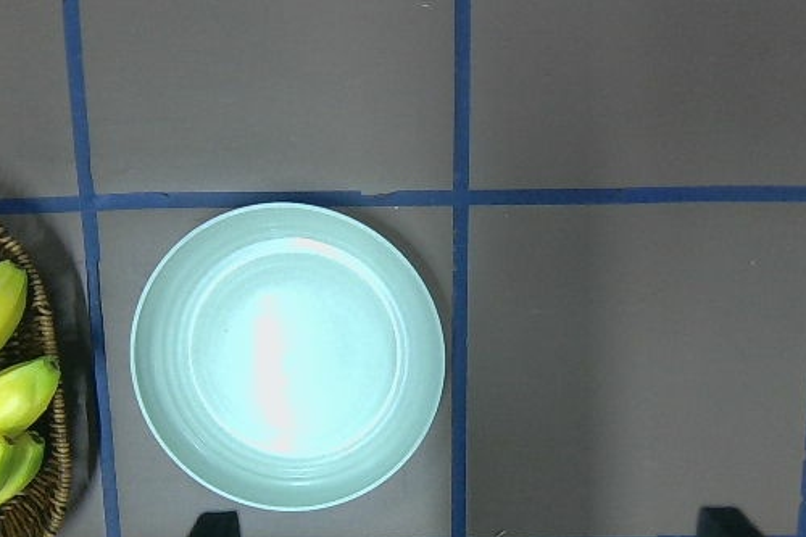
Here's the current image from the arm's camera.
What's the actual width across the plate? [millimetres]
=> 198 mm
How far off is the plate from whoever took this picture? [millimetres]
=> 494 mm
